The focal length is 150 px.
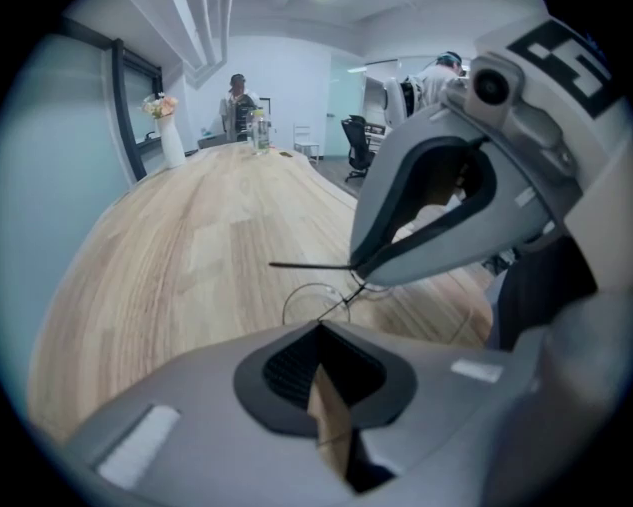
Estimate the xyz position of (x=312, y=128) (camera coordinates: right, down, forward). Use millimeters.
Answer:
(-88, -2648, 2645)

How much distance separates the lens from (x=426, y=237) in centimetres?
6.8

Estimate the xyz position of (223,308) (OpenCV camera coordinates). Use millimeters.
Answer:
(-85, 51, 122)

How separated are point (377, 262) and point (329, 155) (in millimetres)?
3901

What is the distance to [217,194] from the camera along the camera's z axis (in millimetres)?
273

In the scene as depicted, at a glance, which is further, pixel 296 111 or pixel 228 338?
pixel 296 111

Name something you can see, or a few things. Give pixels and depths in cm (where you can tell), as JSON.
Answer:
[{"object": "long wooden table", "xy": [185, 257], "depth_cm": 15.7}, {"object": "bottle", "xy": [260, 128], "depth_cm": 46.6}, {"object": "person", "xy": [236, 100]}]

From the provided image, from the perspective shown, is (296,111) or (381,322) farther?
(296,111)

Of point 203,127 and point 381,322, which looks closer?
point 381,322

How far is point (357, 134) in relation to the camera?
164.9 cm

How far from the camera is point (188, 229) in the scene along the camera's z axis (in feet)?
0.635

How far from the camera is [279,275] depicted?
5.99 inches

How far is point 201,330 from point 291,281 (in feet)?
0.312

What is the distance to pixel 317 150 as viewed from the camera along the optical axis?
2.835m

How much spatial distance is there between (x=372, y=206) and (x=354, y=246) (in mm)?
27

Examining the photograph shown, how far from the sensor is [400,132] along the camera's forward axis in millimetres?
68

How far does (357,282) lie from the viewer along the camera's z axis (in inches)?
6.00

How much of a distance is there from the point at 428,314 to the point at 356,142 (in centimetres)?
232.0
